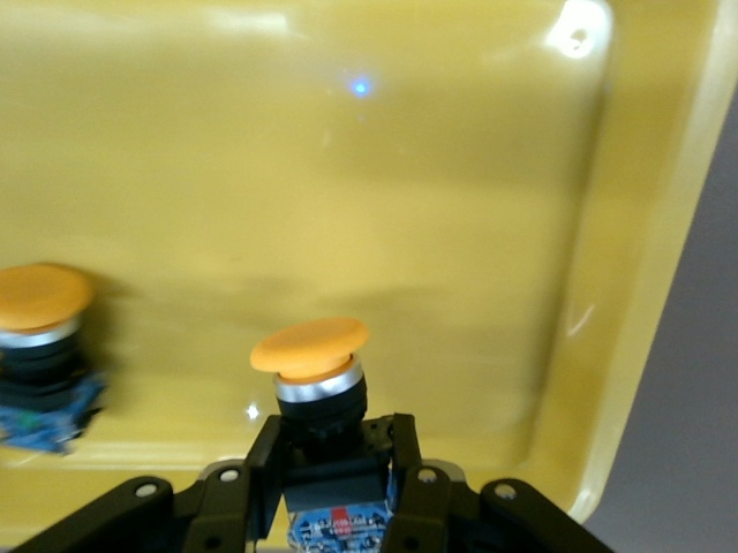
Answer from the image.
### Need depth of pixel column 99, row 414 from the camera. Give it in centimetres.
22.2 centimetres.

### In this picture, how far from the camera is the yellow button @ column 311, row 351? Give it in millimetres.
141 millimetres.

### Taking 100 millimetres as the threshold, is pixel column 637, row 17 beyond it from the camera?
Yes.

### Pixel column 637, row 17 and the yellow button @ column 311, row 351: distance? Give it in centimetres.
15.2 centimetres.

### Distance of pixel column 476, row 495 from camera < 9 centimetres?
No.

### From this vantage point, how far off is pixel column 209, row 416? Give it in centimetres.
22.3 centimetres.

